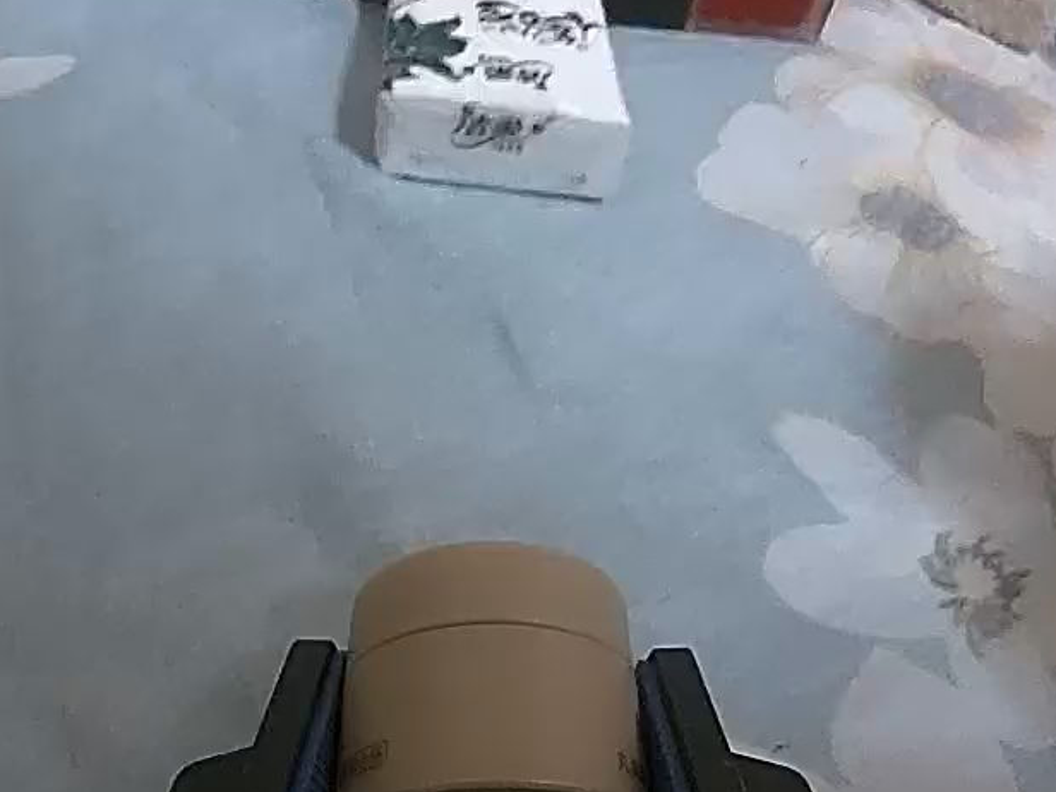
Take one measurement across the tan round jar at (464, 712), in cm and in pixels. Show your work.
Physical size ≈ 3.2 cm
Endpoints: (342, 717), (637, 705)
Size in pixels = √((637 - 342)² + (717 - 705)²) = 295 px
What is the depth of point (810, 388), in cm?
19.8
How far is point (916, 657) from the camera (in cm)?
16.4
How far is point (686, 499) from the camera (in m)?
0.18
